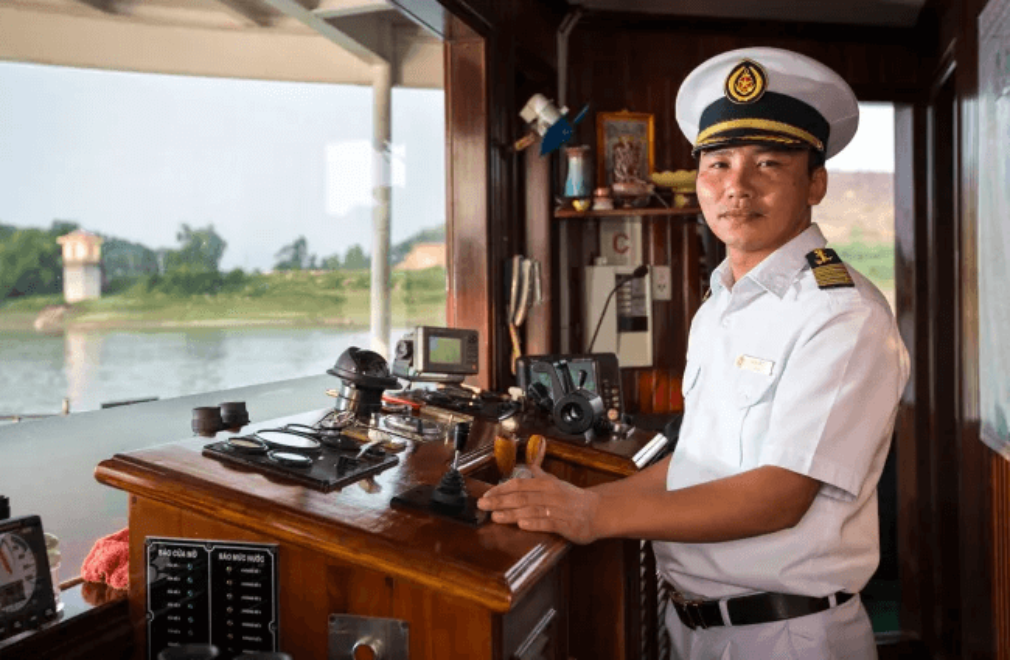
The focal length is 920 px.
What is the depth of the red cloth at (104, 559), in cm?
154.4
